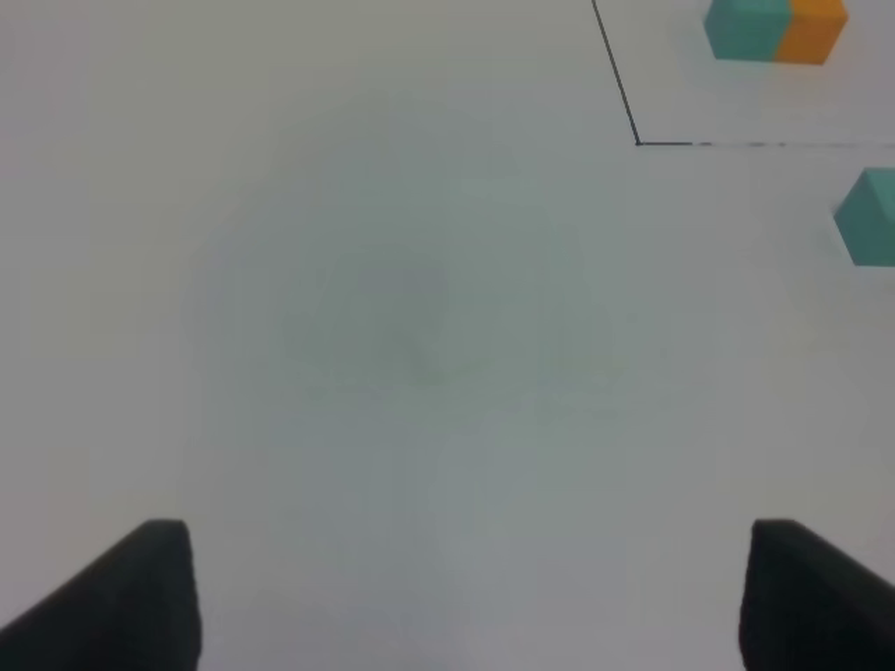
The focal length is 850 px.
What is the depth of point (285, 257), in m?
0.44
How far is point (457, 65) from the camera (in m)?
0.53
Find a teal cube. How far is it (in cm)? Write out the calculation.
Pixel: (870, 215)
Opposite edges: (864, 169), (864, 264)
Size in the image = 264 − 169 = 95 px
Actual size ≈ 5.0 cm
Depth = focal length × actual size / size in the image = 850 × 5.0 / 95 = 44.7 cm
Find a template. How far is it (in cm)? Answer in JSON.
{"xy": [776, 28], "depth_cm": 53.0}
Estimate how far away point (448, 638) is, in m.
0.33
